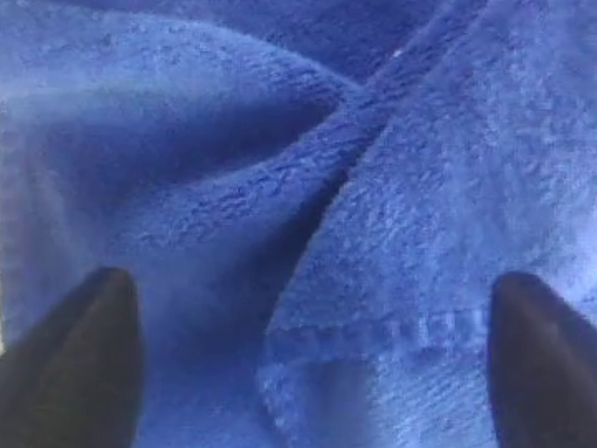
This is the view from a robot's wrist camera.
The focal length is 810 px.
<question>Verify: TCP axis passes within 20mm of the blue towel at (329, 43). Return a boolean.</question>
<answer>false</answer>
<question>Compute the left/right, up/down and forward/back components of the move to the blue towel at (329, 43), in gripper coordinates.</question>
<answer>right: 3mm; up: 30mm; forward: 59mm</answer>
